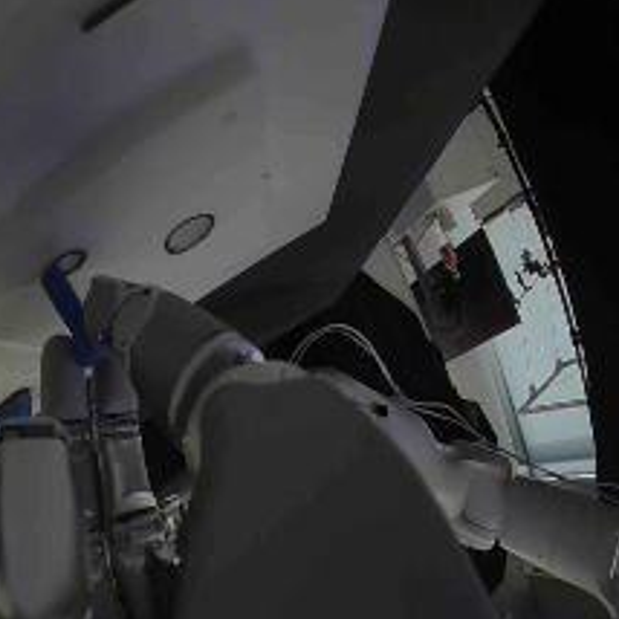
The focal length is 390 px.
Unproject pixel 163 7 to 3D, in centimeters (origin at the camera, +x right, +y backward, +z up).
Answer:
(-2.6, -7.1, 5.1)

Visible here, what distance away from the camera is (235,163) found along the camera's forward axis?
0.490 feet

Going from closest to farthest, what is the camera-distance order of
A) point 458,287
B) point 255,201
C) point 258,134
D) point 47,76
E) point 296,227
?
1. point 47,76
2. point 258,134
3. point 255,201
4. point 296,227
5. point 458,287

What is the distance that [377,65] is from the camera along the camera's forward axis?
0.494 feet

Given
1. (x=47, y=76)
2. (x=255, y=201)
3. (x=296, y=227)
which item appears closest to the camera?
(x=47, y=76)

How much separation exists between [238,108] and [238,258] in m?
0.132

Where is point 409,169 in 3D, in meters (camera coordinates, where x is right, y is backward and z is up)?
(0.074, -0.290, 0.083)

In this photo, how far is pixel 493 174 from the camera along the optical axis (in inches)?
62.98

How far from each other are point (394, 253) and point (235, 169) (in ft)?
5.617

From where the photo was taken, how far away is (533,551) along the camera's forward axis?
0.445 meters

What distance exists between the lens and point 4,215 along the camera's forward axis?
0.085 metres

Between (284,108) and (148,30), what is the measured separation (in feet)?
0.234

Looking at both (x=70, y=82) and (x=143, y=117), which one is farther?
(x=143, y=117)

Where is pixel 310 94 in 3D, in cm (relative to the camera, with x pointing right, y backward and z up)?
(0.3, -14.1, 6.3)

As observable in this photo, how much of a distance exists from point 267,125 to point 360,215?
0.645 ft

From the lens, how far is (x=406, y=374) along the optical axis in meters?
1.532

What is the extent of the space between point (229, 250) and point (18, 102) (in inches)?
6.47

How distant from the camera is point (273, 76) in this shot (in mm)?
119

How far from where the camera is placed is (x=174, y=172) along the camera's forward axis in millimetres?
128

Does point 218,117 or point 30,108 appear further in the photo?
point 218,117

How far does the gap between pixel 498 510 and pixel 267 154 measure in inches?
19.53

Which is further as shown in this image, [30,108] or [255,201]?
[255,201]

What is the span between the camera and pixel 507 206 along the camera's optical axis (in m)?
2.760
